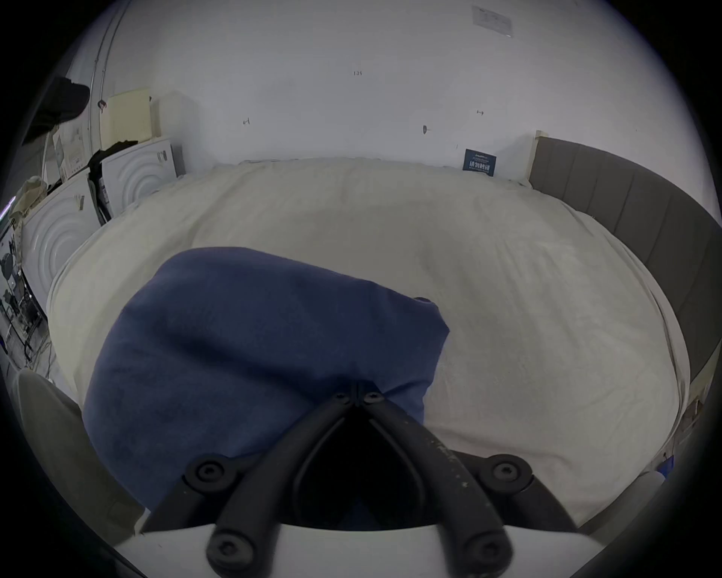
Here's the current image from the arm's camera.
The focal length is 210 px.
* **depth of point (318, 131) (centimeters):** 88.0
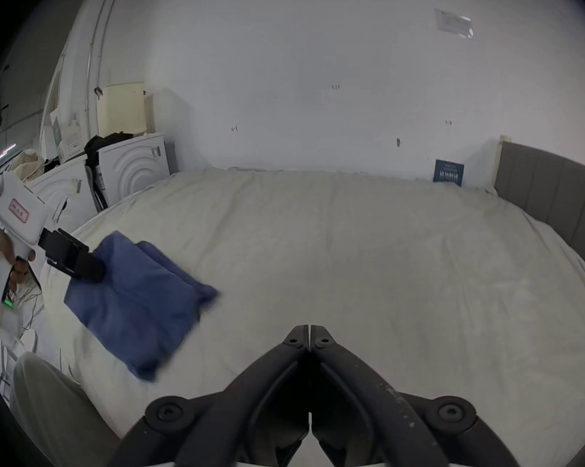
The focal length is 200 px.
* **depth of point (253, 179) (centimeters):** 87.0
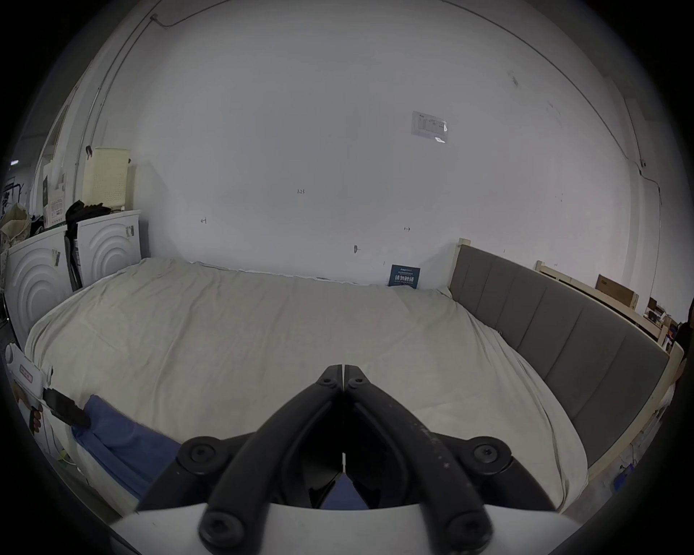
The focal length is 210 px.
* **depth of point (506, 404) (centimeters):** 34.1
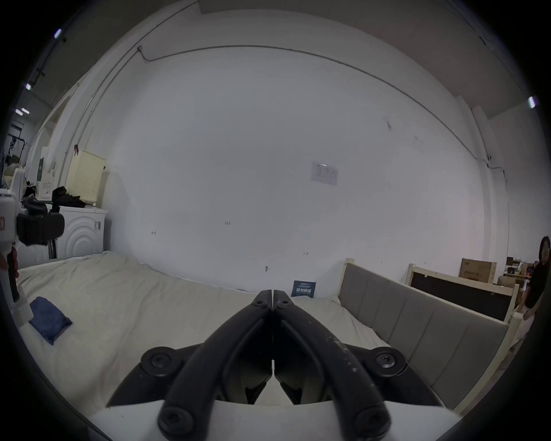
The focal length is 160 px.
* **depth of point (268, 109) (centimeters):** 119.7
